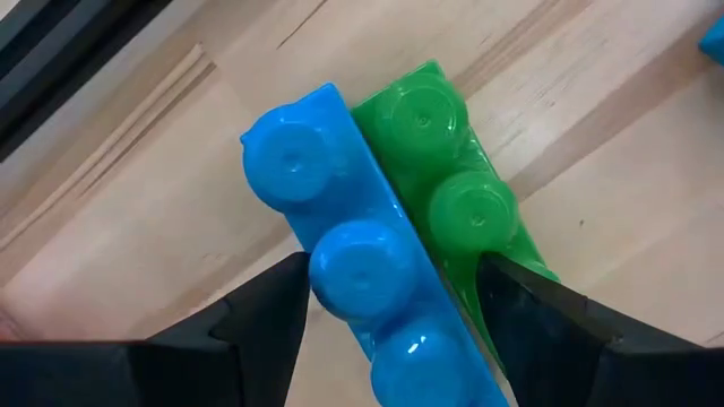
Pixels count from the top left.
offset to the blue bar at (352,266), gripper frame: left 1.3 centimetres; up 1.6 centimetres; back 2.6 centimetres
